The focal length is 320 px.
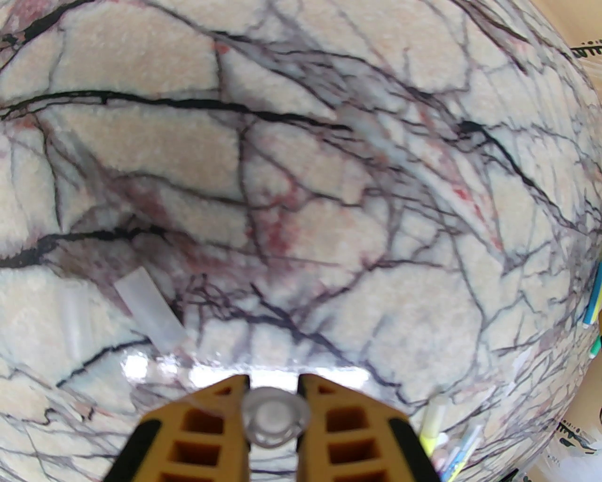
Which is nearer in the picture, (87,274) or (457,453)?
(87,274)

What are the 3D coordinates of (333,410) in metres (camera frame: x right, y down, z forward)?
(0.015, 0.045, 0.068)

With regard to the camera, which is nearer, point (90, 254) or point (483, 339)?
point (90, 254)

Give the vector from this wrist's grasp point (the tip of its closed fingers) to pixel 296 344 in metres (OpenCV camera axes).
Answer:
(0.016, 0.009, 0.053)

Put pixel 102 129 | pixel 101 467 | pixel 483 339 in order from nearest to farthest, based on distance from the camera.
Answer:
pixel 102 129
pixel 101 467
pixel 483 339

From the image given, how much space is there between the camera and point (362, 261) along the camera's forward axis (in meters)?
0.145

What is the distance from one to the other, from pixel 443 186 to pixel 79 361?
0.210 meters

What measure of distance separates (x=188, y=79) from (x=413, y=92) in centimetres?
11.0

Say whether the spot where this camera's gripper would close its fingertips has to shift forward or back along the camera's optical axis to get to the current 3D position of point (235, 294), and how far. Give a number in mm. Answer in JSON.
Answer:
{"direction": "forward", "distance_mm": 43}

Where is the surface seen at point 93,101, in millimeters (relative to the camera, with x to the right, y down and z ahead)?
(-77, -56, 110)

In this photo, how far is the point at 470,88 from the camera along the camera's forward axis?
0.146 m

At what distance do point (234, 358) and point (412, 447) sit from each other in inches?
4.10

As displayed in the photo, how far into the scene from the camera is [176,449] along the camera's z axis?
0.054 metres

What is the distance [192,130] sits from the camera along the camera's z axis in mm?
121

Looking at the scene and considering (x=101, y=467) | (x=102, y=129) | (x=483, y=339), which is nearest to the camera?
(x=102, y=129)

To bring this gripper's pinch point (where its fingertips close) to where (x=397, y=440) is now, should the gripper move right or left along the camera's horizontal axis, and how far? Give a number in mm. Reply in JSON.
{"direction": "right", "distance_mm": 32}

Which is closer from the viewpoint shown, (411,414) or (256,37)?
(256,37)

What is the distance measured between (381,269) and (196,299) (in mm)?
88

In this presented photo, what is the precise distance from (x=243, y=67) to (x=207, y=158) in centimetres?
4.3

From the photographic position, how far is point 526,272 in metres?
0.179

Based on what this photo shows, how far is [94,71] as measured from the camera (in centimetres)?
10.7

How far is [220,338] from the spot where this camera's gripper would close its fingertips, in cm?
4.8

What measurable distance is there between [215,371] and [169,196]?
84 mm

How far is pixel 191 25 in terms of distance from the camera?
4.44 inches

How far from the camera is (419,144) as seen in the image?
0.143 meters

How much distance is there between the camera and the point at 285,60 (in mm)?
124

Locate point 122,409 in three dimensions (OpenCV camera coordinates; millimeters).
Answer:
(-81, 95, 132)
